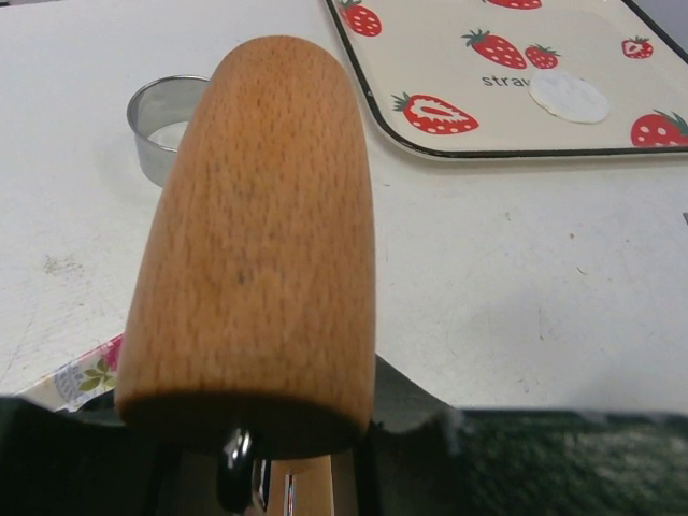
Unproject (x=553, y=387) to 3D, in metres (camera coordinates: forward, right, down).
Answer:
(0.262, 0.113, 0.071)

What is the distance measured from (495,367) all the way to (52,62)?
0.365 meters

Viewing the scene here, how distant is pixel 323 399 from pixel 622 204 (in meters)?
0.374

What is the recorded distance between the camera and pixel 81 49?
33.7 centimetres

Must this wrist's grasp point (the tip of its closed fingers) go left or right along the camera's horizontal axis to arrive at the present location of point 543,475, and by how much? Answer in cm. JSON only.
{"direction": "right", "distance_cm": 3.1}

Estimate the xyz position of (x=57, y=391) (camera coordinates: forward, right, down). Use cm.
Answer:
(20.2, -13.3, 6.2)

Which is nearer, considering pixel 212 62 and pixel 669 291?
pixel 669 291

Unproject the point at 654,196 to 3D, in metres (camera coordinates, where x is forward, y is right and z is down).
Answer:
(0.377, 0.237, -0.047)

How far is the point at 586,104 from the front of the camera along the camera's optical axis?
42.5 centimetres

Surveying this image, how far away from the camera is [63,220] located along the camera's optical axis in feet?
0.829

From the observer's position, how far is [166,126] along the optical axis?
30.8 centimetres

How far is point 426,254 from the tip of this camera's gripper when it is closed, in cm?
16.5

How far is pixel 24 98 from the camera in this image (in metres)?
0.298

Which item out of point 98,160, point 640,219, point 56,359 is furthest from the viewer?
point 640,219

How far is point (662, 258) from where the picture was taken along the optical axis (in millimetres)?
340

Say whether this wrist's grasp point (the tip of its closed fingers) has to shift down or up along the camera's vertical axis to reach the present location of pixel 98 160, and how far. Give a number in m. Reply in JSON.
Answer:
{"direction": "up", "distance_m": 0.081}

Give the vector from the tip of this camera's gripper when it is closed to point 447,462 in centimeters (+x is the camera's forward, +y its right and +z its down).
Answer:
(-11.6, 2.6, -0.5)

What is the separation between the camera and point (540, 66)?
0.448 meters

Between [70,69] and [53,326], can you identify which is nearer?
[53,326]

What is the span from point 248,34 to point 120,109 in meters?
0.138

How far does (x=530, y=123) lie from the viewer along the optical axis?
393mm

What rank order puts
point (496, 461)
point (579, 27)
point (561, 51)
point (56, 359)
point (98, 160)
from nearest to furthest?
point (496, 461) < point (56, 359) < point (98, 160) < point (561, 51) < point (579, 27)

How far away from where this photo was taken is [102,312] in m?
0.228

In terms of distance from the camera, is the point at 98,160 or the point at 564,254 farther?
the point at 564,254

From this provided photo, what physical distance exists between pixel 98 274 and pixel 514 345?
0.769ft

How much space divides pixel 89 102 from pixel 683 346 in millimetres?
416

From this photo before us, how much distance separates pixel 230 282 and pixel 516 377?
0.233m
